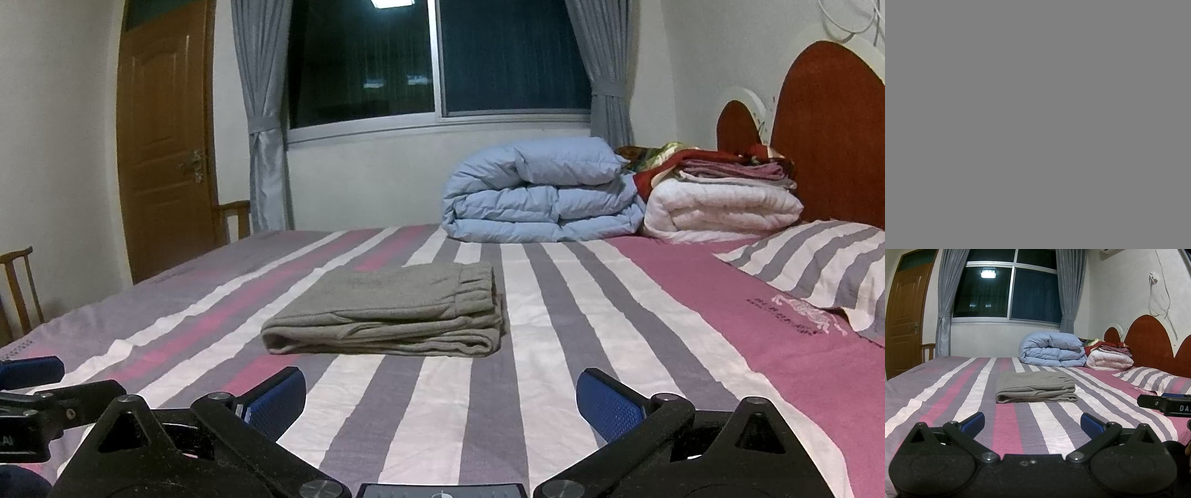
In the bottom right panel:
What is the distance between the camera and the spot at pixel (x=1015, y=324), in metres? 1.883 m, roughly.
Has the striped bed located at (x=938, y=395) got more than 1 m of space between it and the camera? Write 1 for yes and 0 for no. 0
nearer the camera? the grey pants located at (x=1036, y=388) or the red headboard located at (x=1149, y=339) The grey pants is closer to the camera.
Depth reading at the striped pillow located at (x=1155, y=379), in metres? 0.692 m.
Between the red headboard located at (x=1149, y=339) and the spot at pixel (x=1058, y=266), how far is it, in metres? It's about 1.641 m.
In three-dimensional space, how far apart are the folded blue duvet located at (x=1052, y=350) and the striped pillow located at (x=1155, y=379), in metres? Somewhere around 0.778 m.
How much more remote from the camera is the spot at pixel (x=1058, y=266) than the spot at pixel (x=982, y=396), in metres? Just about 1.298 m.
